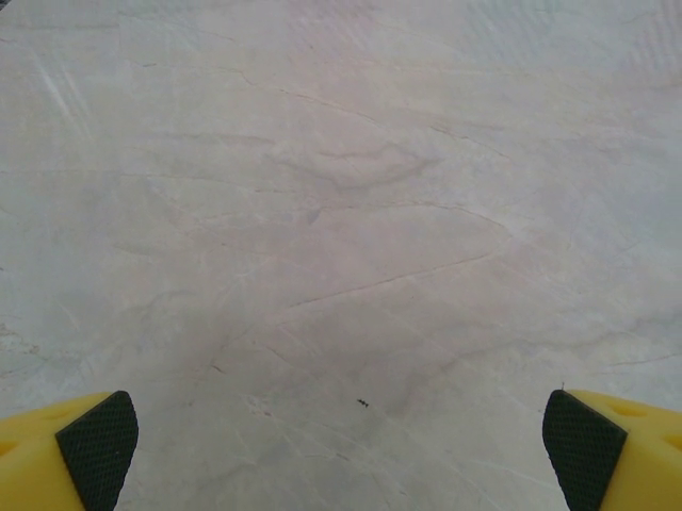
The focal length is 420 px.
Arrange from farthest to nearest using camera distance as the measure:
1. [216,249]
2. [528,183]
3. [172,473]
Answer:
[528,183] → [216,249] → [172,473]

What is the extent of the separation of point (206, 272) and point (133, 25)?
0.24m

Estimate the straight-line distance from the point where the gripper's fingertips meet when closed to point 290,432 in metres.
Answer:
0.07

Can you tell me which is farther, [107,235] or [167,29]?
[167,29]

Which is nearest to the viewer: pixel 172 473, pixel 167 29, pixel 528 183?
pixel 172 473

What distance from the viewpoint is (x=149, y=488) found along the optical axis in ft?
0.47

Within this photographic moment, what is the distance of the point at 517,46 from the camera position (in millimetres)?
317

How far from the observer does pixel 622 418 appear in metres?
0.07

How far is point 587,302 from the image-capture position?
19.3 centimetres

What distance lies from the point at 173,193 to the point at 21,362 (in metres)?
0.10

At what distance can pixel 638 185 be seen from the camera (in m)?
0.24

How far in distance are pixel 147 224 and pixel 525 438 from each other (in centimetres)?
19.4

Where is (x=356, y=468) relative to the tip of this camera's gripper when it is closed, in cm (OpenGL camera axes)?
(0.7, -4.2, -5.8)

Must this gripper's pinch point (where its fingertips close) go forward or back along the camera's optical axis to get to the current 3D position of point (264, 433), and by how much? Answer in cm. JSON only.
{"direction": "forward", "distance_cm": 6.3}

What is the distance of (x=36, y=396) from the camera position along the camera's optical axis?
0.16 metres

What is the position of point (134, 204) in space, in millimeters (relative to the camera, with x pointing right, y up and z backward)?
(-104, 27, -215)

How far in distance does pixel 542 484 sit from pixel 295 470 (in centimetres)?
8.9

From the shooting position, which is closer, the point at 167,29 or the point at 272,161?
the point at 272,161

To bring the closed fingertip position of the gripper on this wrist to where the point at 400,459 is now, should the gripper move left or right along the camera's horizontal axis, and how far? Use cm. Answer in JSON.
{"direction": "right", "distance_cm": 2.3}

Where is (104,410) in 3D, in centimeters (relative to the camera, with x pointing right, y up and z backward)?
(-4.5, -3.0, -8.2)

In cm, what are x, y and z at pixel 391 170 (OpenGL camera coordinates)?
(3.2, 4.9, -23.7)

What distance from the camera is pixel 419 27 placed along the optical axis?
32.9 cm

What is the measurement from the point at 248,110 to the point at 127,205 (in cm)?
9.7

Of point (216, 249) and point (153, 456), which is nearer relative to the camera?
point (153, 456)

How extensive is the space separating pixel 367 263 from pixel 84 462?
0.470ft

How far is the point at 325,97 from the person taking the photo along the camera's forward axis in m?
0.27

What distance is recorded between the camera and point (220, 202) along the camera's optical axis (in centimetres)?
21.9
